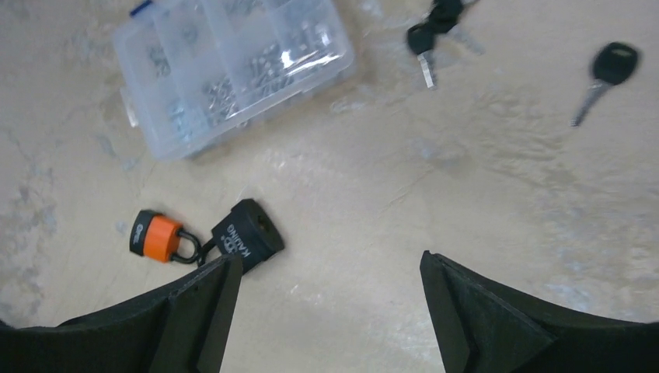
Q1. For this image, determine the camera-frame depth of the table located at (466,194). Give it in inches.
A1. 10.6 in.

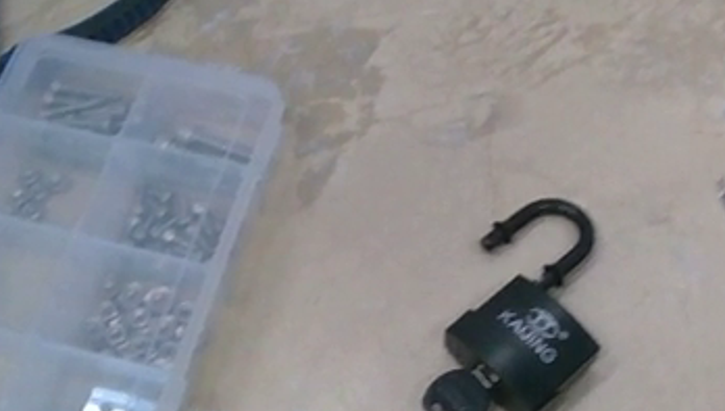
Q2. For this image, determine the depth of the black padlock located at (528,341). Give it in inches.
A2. 15.3 in.

